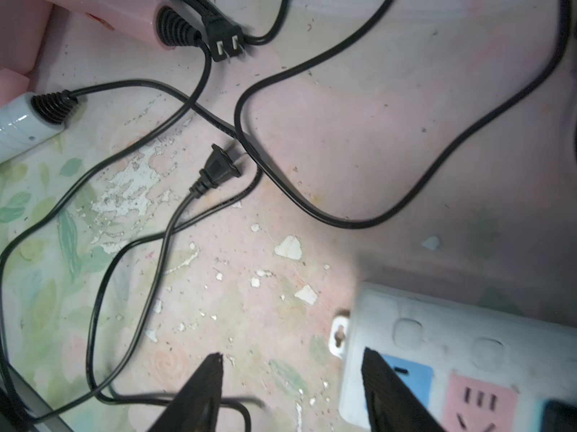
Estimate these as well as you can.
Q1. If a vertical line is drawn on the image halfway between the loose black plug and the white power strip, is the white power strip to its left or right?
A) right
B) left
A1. A)

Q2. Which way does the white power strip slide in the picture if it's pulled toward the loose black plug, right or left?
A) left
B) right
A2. A)

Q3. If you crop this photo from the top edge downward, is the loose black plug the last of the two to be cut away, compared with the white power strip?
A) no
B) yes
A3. A)

